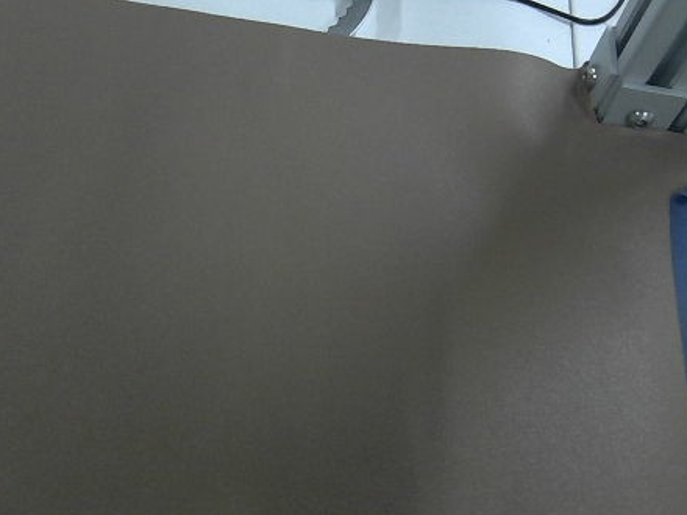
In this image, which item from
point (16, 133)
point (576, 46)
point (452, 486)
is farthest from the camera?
point (576, 46)

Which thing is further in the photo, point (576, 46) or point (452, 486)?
point (576, 46)

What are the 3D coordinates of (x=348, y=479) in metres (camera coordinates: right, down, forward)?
(0.002, 0.063, 0.211)

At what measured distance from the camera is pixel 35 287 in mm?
231

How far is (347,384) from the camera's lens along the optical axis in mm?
224

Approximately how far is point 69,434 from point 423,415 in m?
0.101

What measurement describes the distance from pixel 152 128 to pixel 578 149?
161 millimetres

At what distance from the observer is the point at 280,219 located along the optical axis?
0.820 feet

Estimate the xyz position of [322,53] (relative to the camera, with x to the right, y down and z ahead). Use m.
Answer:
(-0.008, -0.082, 0.289)

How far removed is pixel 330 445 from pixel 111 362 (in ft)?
0.226

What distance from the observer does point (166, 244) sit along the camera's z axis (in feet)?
0.793

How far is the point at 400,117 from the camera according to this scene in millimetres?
276

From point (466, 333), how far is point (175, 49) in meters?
0.156

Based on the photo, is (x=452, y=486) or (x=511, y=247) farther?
(x=511, y=247)

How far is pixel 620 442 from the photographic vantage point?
0.222 meters

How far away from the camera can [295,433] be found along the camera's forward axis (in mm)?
216

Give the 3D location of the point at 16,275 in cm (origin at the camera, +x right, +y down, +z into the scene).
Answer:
(-10.1, 0.5, 23.2)

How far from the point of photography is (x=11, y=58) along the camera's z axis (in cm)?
27.4

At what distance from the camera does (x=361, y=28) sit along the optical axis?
447 mm

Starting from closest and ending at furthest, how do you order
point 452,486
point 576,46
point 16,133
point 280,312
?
point 452,486, point 280,312, point 16,133, point 576,46

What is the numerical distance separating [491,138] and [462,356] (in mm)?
91

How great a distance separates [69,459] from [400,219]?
126 millimetres
